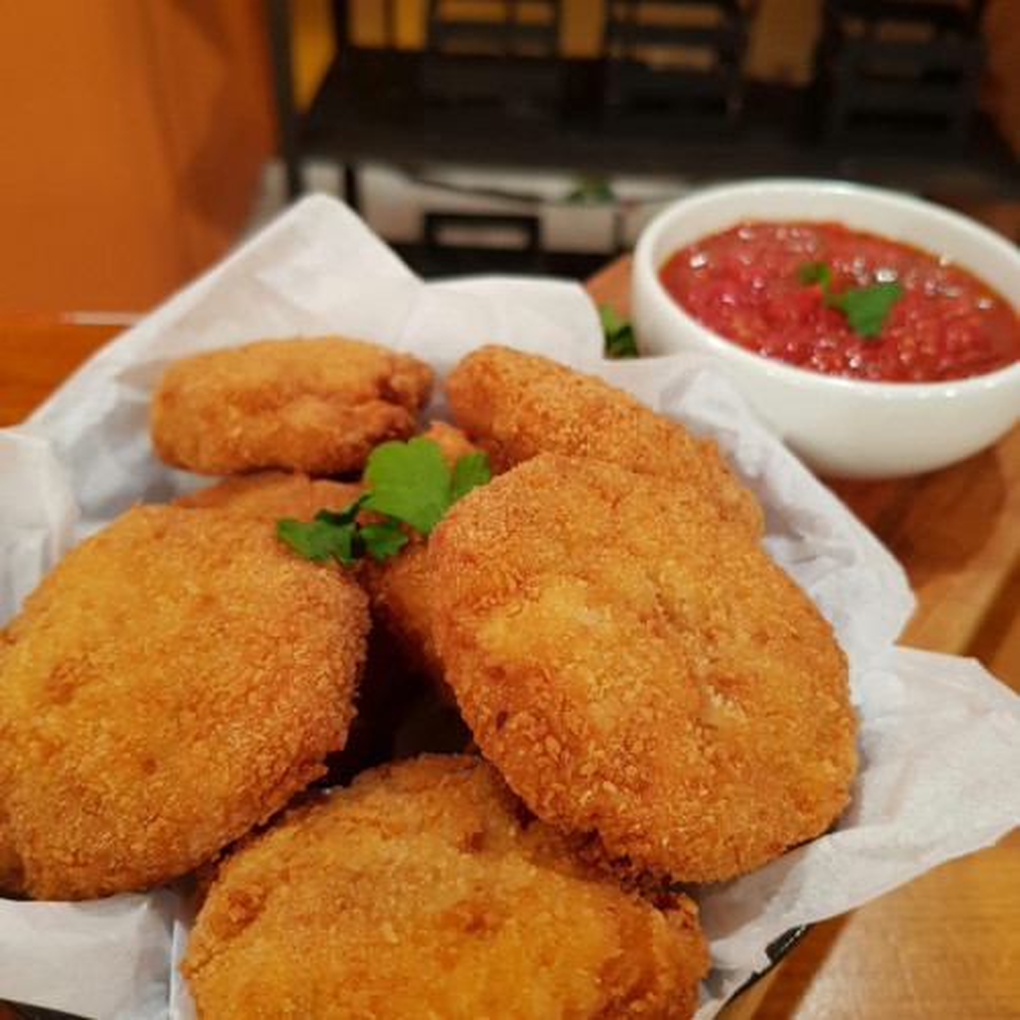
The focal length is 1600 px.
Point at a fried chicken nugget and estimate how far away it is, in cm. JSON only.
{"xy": [641, 668], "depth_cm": 23.6}
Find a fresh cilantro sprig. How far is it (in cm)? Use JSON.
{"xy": [390, 496], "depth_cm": 27.2}
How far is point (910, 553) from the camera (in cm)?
32.7
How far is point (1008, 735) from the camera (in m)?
0.262
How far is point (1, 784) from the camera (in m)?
0.242
